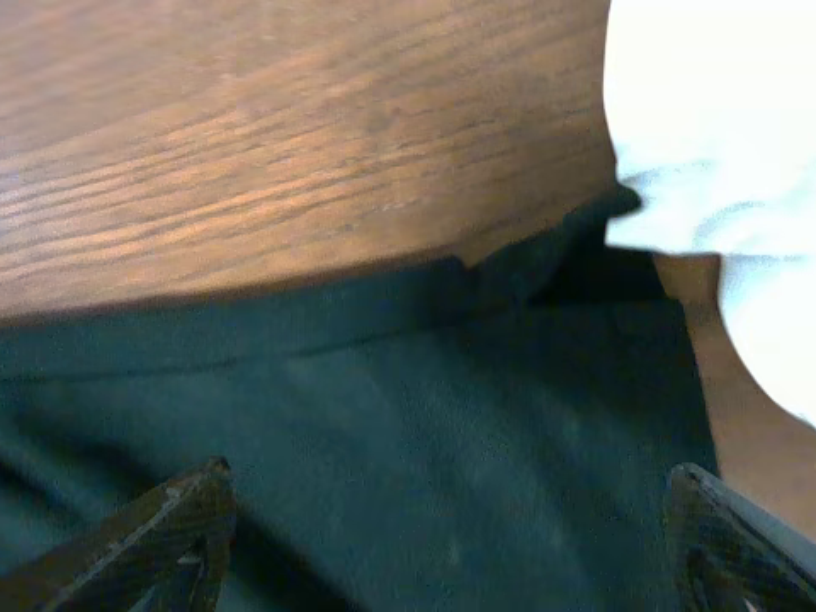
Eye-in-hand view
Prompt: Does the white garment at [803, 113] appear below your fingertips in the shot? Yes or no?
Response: No.

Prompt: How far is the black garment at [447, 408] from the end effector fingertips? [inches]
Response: 2.9

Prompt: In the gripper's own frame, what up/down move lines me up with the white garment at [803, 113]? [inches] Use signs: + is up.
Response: 2.2

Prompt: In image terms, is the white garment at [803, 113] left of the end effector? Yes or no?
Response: No.

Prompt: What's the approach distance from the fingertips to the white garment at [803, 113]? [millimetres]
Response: 86

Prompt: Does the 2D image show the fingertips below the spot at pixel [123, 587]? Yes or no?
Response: No.

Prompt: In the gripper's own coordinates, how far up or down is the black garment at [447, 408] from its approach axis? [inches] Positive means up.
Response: -1.1

